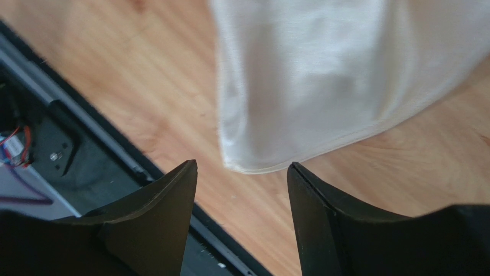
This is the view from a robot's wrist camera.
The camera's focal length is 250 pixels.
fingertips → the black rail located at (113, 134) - 17.2 cm
